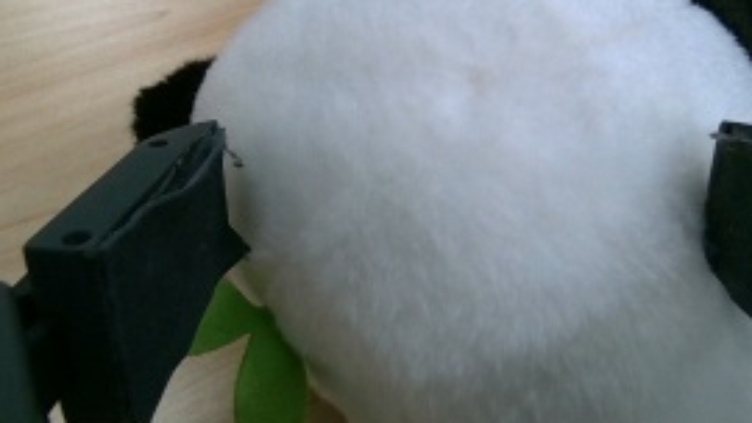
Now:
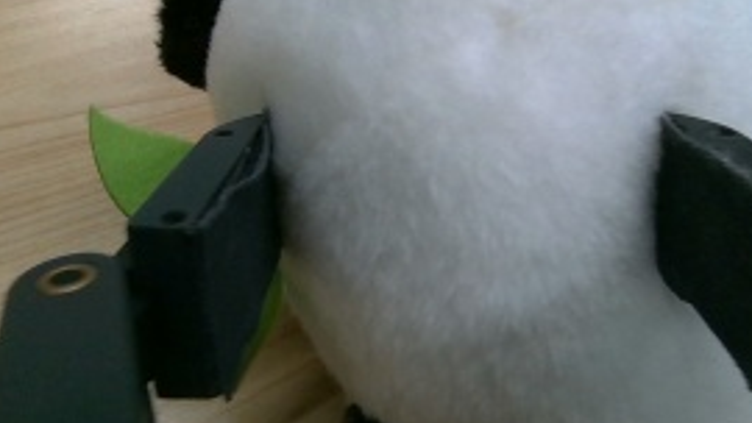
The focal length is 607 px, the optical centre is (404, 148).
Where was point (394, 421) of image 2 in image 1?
out of view
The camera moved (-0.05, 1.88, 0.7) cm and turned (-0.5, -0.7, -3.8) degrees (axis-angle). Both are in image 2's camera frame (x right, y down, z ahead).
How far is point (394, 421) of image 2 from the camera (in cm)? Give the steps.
Same point in image 1: out of view, so can't triangulate
Depth by eye ≈ 9.4 cm
